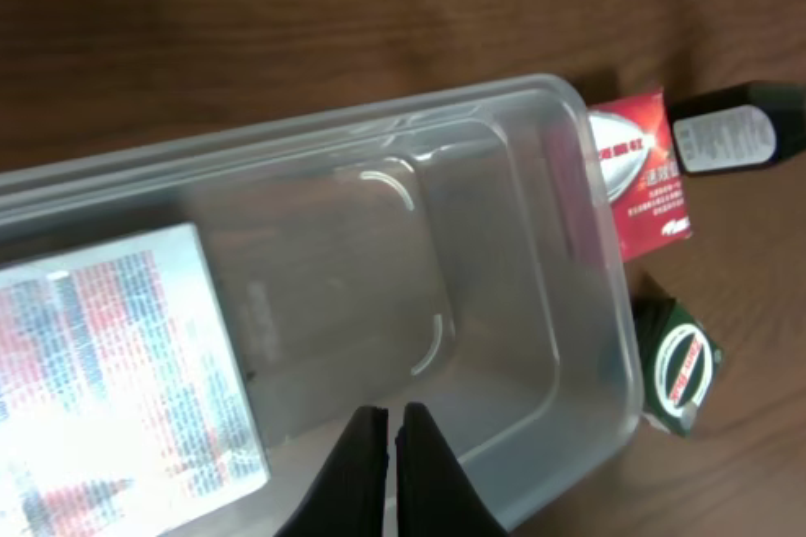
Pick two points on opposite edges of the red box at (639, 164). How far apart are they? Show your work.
True size ≈ 8.4 cm
Endpoints: (623, 98), (659, 246)
Size in pixels = √((659 - 623)² + (246 - 98)²) = 152 px
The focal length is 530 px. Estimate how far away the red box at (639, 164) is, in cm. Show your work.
Depth = focal length · true size / size in pixels = 530 · 8.4 / 152 = 29.3 cm
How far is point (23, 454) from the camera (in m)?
0.161
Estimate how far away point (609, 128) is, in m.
0.278
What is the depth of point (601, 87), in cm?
32.4
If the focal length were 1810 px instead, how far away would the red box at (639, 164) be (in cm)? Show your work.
Depth = focal length · true size / size in pixels = 1810 · 8.4 / 152 = 100.0 cm
